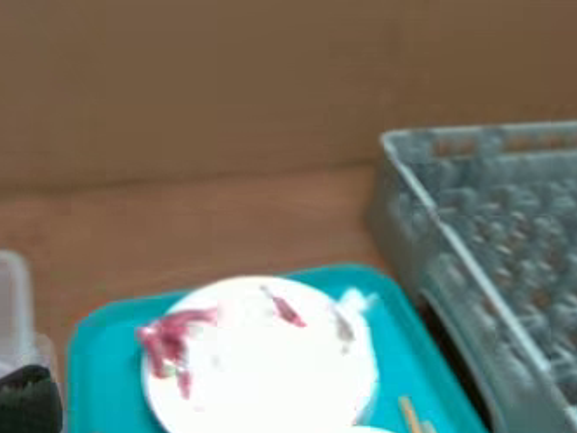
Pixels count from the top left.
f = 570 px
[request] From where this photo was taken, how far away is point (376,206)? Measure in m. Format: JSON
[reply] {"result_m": 0.639}
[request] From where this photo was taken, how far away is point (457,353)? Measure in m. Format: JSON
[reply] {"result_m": 0.497}
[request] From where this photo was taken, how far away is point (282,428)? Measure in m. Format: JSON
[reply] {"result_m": 0.437}
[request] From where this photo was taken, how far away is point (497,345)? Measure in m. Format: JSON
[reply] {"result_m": 0.442}
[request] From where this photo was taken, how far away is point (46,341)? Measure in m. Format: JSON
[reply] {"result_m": 0.492}
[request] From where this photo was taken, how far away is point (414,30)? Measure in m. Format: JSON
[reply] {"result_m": 0.650}
